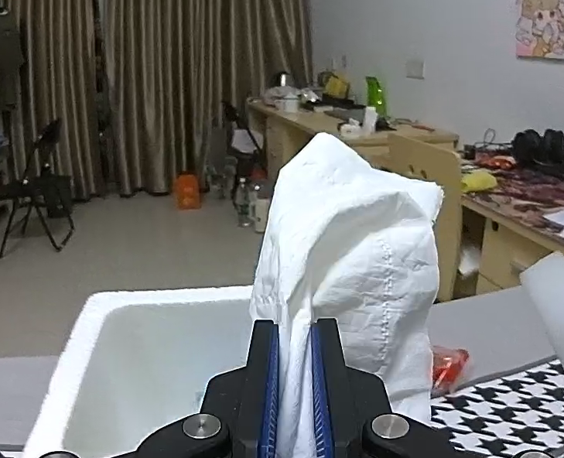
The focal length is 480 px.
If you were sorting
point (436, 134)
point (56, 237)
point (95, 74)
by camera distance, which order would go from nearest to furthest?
point (436, 134)
point (56, 237)
point (95, 74)

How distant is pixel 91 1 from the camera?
3199 mm

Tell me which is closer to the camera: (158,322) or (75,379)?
(75,379)

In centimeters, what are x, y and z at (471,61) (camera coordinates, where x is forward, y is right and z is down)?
(182.5, 80.5, -70.8)

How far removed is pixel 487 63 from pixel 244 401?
1.96m

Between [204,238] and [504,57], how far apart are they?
1.95 meters

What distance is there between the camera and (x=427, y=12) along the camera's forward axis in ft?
6.79

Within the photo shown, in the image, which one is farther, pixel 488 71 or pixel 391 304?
pixel 488 71

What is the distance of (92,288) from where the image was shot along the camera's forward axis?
2244mm

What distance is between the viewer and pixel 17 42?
9.885 ft

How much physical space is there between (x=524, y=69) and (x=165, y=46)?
275.4 centimetres

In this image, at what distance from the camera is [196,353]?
1.038 ft

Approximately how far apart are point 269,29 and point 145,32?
3.287 feet

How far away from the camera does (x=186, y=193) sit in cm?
336.8

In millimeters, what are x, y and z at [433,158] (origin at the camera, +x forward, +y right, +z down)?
(1182, 392, -179)

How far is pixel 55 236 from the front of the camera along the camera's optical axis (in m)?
2.87

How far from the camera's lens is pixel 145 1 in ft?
10.72
